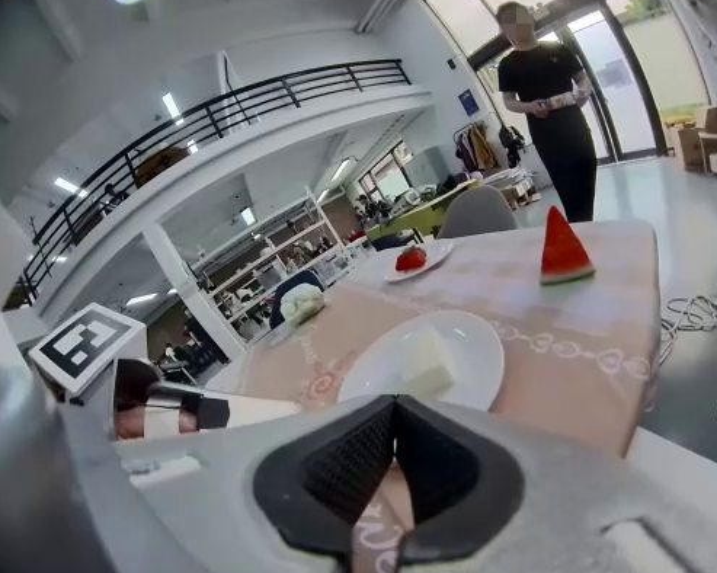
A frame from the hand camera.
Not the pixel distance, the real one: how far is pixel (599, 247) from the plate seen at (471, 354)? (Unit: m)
Around 0.185 m, point to point.
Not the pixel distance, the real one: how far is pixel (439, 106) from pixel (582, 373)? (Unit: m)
Around 5.118 m, point to point.
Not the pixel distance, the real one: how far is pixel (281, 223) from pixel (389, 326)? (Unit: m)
Around 3.258 m, point to point.
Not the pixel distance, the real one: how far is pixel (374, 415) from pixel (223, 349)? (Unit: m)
Around 3.165 m, point to point.
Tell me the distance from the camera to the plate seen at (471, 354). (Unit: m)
Approximately 0.158 m.
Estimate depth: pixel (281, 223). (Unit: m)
About 3.155 m from the camera.
